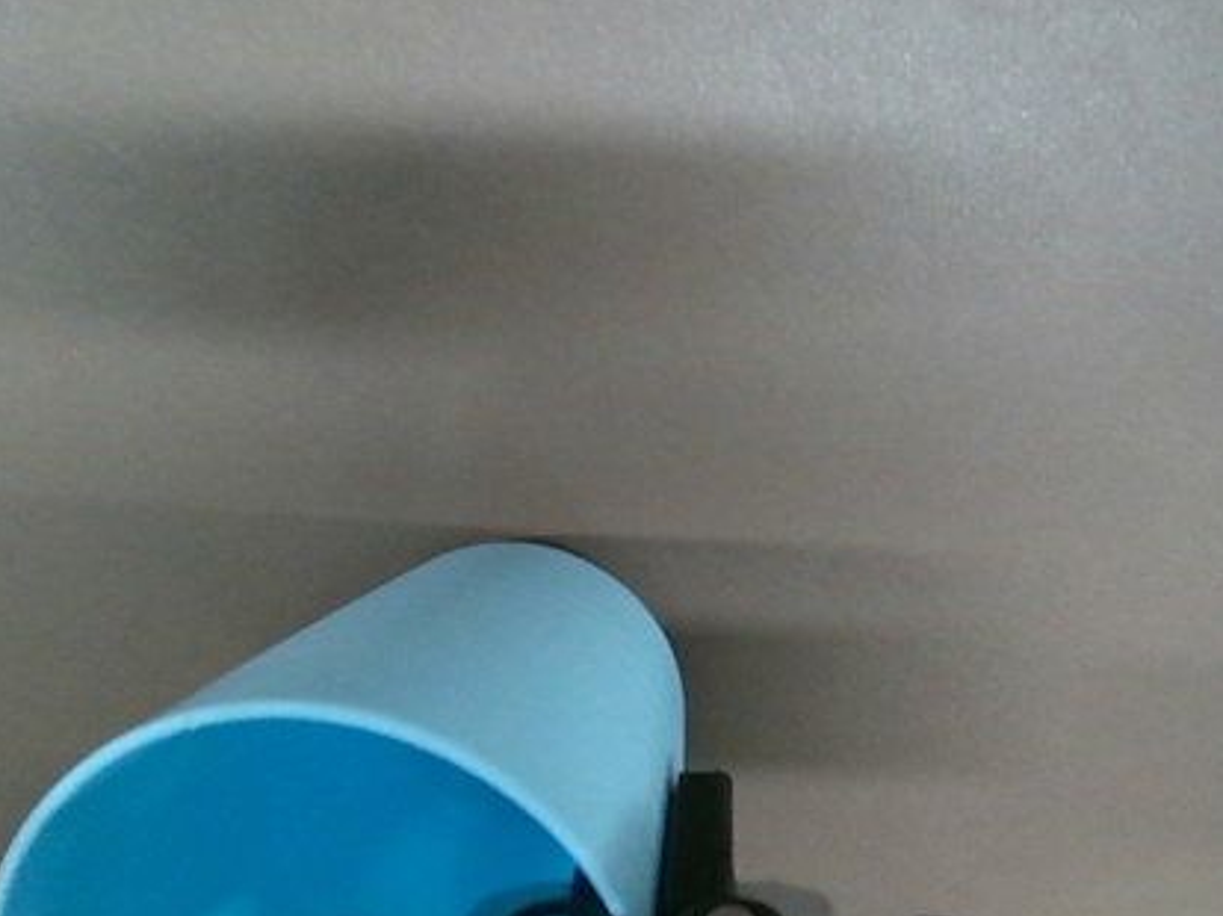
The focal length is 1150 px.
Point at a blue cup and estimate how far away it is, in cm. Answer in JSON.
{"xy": [465, 740], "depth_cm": 12.4}
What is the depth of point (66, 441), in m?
0.189
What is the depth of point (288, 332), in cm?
18.6
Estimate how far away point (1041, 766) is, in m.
0.208
